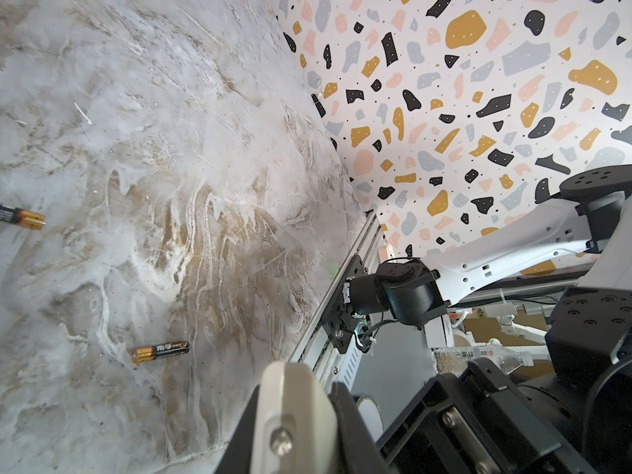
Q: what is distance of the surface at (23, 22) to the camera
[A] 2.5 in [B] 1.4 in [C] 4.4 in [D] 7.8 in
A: [D] 7.8 in
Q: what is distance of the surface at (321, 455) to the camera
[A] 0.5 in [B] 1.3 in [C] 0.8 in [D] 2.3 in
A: [D] 2.3 in
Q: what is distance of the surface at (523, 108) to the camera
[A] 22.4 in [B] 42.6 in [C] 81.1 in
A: [A] 22.4 in
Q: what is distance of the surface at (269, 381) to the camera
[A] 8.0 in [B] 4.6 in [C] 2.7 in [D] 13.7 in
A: [C] 2.7 in
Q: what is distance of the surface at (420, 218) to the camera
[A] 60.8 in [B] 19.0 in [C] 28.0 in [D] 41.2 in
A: [C] 28.0 in
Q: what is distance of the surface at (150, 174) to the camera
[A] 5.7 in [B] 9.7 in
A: [B] 9.7 in
